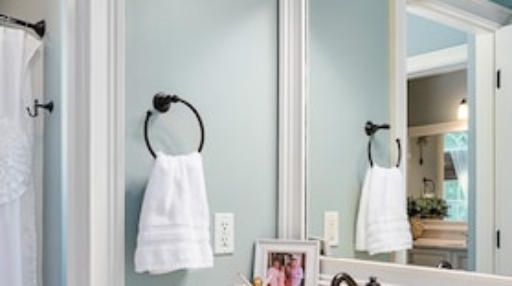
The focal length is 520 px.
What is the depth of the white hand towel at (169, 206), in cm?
134.7
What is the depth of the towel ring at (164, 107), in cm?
140.0
